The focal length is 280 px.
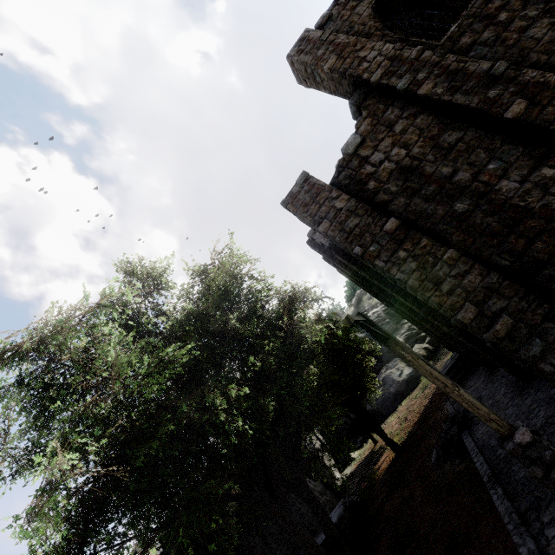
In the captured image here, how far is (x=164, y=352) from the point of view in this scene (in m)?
5.85

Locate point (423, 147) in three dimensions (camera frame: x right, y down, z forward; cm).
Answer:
(418, -370, 793)

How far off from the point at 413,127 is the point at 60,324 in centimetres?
998

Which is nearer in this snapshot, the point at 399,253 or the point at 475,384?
the point at 399,253

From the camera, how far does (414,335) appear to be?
34.7 metres

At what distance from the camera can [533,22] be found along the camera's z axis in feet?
24.2

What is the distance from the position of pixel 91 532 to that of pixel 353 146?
11319mm

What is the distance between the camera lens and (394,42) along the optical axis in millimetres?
9117

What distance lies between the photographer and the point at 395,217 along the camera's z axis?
25.9 feet

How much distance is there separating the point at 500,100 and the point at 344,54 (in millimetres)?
5234

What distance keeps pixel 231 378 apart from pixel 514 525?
22.6 feet

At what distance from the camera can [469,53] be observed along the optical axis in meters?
7.93

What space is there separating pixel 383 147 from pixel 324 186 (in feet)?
6.76

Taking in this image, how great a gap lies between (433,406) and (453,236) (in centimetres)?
1641

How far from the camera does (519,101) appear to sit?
6750 mm

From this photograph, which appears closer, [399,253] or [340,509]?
[399,253]

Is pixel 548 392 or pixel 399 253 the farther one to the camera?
pixel 548 392

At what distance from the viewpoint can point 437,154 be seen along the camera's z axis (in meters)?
7.73

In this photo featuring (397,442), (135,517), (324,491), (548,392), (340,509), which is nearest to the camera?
(135,517)

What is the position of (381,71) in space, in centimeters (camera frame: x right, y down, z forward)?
(324, -643, 866)

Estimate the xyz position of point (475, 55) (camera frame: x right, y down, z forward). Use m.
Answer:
(5.60, -6.28, 7.84)

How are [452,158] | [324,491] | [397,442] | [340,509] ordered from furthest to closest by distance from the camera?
[324,491], [397,442], [340,509], [452,158]

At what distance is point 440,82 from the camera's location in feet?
25.5
